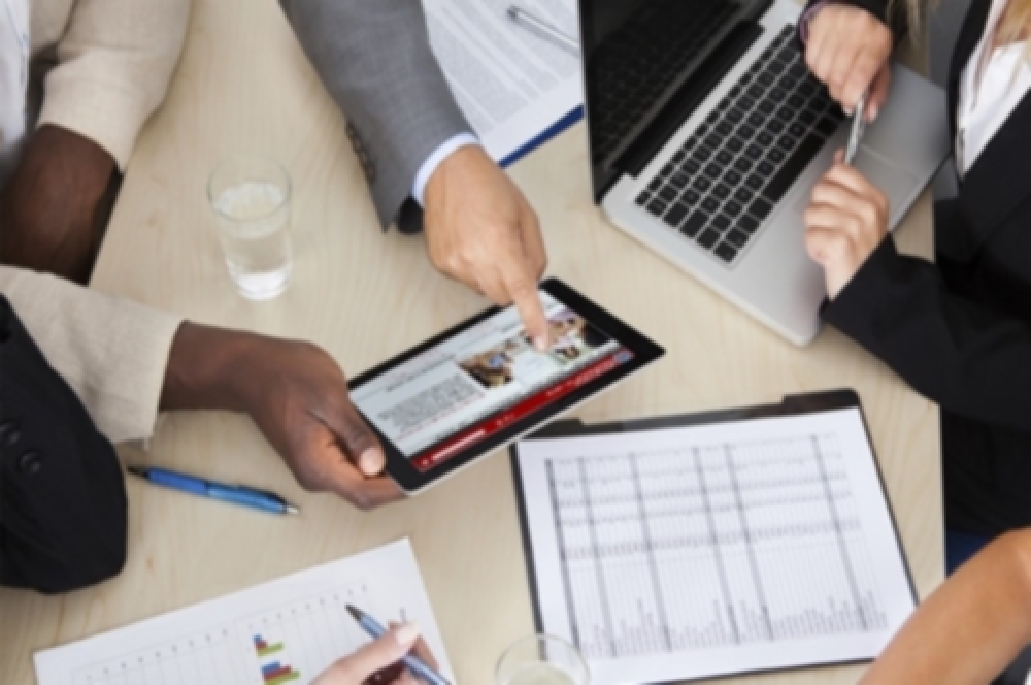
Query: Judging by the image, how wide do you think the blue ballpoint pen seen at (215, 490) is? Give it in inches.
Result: roughly 0.5 in
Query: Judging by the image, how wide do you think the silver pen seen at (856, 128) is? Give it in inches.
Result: roughly 0.4 in
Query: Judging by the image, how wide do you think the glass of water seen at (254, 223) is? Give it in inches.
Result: roughly 2.3 in
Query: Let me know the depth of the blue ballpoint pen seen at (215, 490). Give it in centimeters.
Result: roughly 155.0 cm
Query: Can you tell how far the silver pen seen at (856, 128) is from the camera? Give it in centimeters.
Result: roughly 172.6 cm
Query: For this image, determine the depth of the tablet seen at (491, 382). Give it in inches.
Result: roughly 61.1 in
